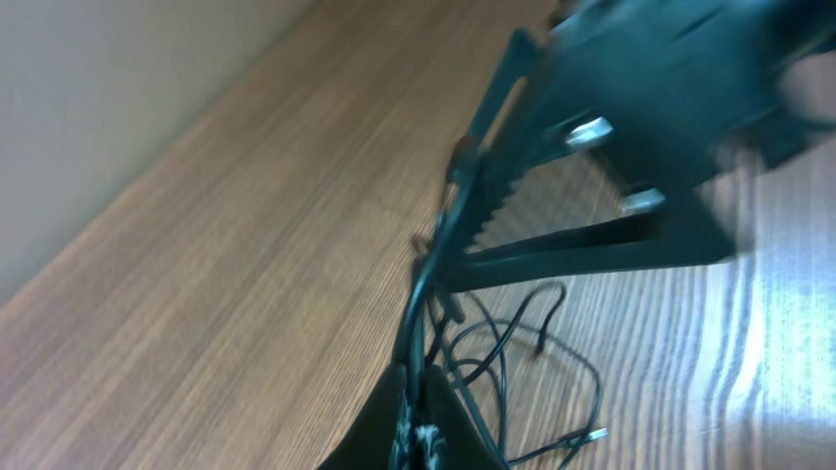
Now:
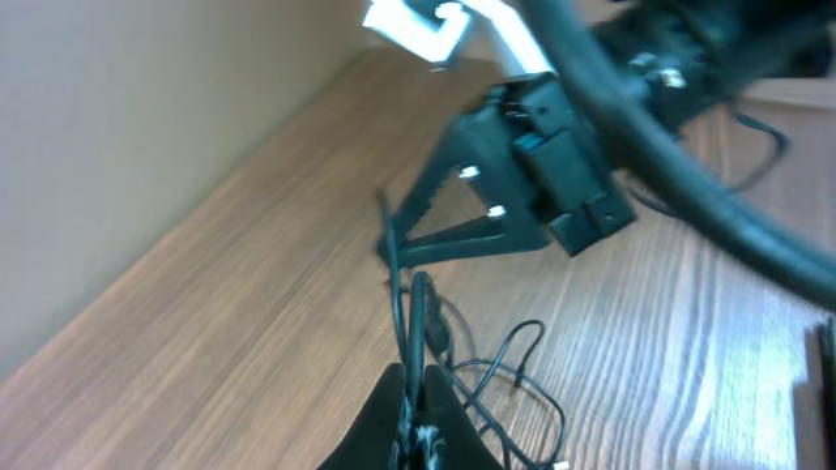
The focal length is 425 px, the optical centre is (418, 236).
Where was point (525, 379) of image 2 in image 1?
[549, 338]
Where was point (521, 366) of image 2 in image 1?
[544, 325]
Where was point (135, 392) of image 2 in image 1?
[97, 372]
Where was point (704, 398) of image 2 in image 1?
[752, 350]
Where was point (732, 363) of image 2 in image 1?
[780, 309]
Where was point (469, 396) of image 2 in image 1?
[482, 362]
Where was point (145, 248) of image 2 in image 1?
[100, 208]
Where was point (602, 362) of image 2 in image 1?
[635, 314]
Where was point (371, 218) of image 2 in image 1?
[361, 163]
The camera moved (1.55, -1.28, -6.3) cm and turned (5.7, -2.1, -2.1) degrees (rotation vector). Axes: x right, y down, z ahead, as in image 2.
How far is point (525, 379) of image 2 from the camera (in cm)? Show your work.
In image 1: (549, 338)
Lens distortion: small
With the camera's turn undone = (549, 338) rotated by (-5.7, 2.1, 2.1) degrees = (566, 391)
Disparity in x = 566 - 525 = 41 px
Pixels from centre = 566 - 418 = 148 px
Depth = (focal length * move right - pixels from centre * move ahead) / disparity = (425 * 1.55 - 148 * (-6.3)) / 41 = (658.75 - (-932.4)) / 41 = 1591.15 / 41 = 38.8 cm
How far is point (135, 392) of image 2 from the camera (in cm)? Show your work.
In image 1: (97, 372)
Lens distortion: small
With the camera's turn undone = (97, 372) rotated by (-5.7, 2.1, 2.1) degrees = (104, 404)
Disparity in x = 104 - 135 = -31 px
Pixels from centre = 104 - 418 = -314 px
Depth = (focal length * move right - pixels from centre * move ahead) / disparity = (425 * 1.55 - (-314) * (-6.3)) / (-31) = (658.75 - 1978.2) / (-31) = -1319.45 / (-31) = 42.6 cm
